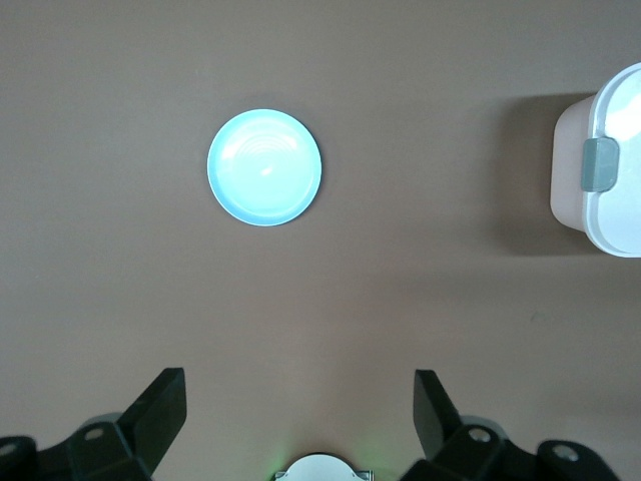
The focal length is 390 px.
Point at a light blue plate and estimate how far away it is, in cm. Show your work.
Position in the image: (263, 160)
Edges: (264, 109), (264, 225)
Span in the image = 225 − 109 = 116 px
Physical span ≈ 18.4 cm
Distance from the camera = focal length × physical span / span in the image = 390 × 18.4 / 116 = 61.9 cm
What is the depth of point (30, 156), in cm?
65.0
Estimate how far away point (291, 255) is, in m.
0.664
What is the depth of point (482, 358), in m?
0.685
